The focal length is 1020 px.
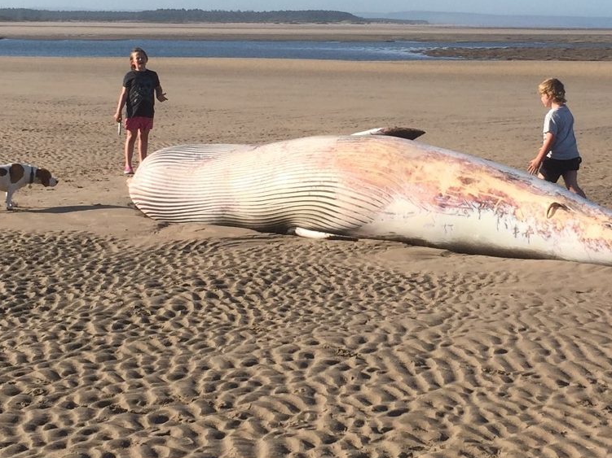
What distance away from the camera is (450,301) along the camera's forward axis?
772 centimetres

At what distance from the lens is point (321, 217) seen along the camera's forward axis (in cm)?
998

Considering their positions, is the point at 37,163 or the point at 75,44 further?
the point at 75,44

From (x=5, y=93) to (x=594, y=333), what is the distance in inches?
926

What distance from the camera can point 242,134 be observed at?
18742 mm

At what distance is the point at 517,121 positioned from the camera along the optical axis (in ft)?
69.1

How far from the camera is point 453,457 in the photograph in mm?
5068

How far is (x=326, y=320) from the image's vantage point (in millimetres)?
7329

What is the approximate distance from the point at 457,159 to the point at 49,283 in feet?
12.4

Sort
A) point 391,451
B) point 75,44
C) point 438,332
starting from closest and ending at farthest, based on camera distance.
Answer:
point 391,451
point 438,332
point 75,44

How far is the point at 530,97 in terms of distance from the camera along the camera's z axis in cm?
2690

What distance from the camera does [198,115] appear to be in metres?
22.4

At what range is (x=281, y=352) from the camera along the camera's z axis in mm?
6620

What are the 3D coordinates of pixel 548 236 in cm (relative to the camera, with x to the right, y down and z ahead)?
(209, 7, 872)

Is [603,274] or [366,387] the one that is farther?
[603,274]

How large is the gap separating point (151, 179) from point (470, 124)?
36.3ft

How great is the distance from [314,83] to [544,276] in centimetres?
2421

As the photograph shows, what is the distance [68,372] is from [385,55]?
5197 cm

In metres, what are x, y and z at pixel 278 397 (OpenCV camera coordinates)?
(-0.15, 0.95, 5.86)

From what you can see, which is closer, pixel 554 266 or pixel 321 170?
pixel 554 266

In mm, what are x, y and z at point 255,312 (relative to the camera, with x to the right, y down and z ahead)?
(-363, 609, 7543)

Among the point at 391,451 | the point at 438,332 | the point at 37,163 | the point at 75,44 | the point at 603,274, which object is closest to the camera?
the point at 391,451

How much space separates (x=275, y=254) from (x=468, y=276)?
6.25 ft
